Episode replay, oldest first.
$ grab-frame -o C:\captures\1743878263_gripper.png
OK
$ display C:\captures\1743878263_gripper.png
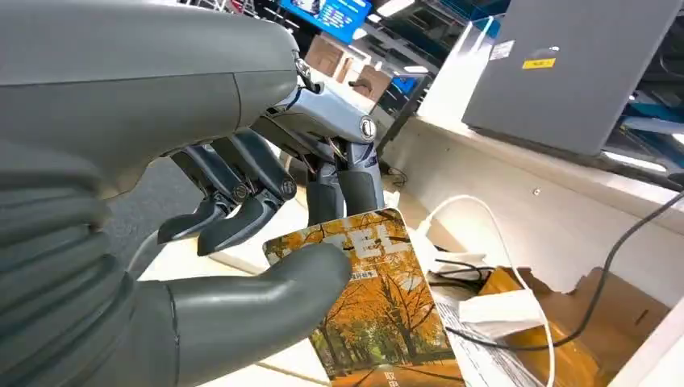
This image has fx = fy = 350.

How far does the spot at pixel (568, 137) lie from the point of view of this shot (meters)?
0.456 m.
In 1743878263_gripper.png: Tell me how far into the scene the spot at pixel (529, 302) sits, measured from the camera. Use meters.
0.448 m.
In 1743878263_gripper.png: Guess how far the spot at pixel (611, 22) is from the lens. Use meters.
0.426 m.
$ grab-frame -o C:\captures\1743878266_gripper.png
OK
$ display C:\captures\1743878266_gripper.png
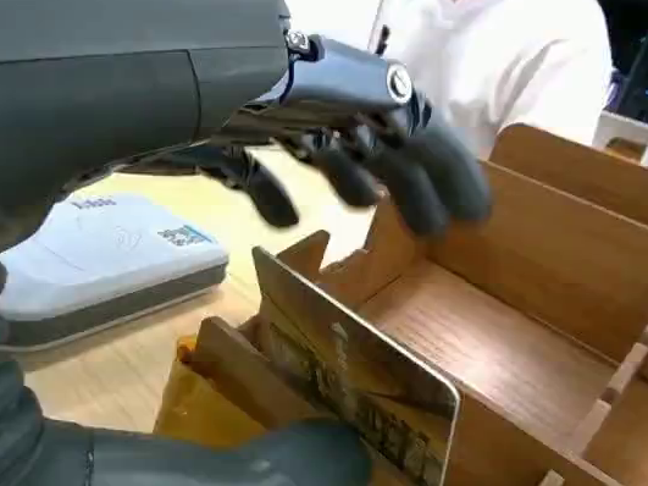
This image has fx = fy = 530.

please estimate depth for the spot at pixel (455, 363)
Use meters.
0.186 m.
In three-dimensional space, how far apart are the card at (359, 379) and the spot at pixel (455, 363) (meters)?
0.092 m.
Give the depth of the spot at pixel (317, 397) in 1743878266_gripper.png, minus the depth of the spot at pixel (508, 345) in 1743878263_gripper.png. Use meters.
-0.335 m.
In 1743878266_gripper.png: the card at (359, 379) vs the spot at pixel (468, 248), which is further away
The spot at pixel (468, 248).
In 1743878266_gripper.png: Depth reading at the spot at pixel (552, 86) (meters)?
0.761 m.
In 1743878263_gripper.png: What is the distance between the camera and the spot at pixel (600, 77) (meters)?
0.426 m.
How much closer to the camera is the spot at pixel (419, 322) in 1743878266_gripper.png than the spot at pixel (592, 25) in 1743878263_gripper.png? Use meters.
0.249 m.
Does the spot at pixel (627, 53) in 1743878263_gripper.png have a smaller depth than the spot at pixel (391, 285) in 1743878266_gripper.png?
No.
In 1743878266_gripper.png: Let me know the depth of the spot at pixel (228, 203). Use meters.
0.437 m.
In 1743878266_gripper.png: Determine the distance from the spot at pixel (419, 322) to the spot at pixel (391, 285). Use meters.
0.025 m.
